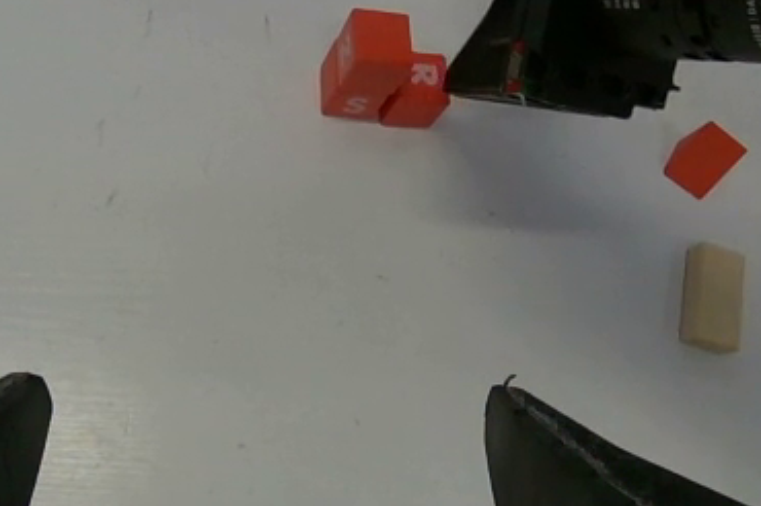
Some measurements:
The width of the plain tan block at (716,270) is 3.6 cm.
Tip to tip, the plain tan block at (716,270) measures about 6.1 cm.
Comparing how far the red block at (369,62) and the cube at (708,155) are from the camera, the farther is the cube.
